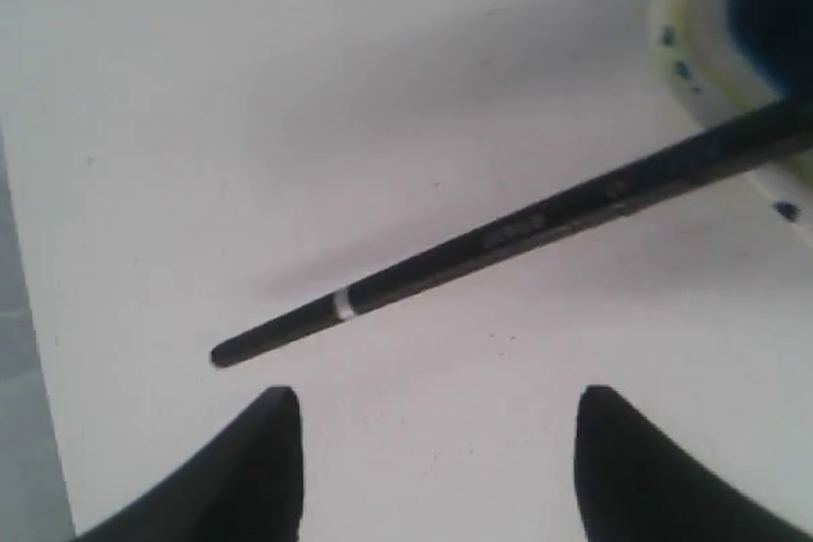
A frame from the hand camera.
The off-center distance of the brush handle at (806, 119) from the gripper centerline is 7.5cm to the right.
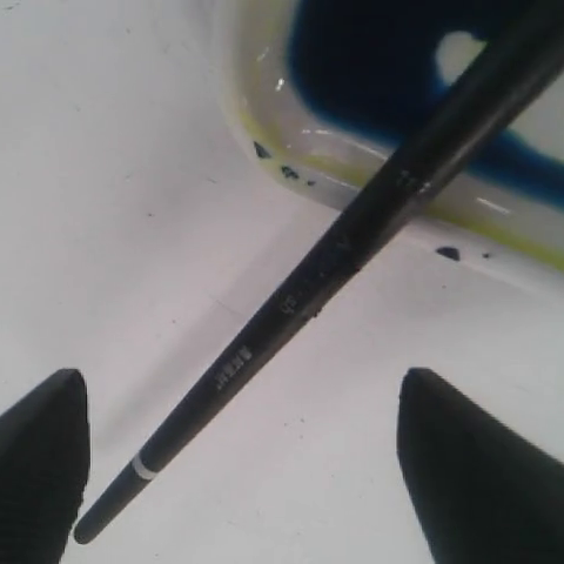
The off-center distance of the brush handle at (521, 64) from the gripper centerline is 5.0cm to the right.
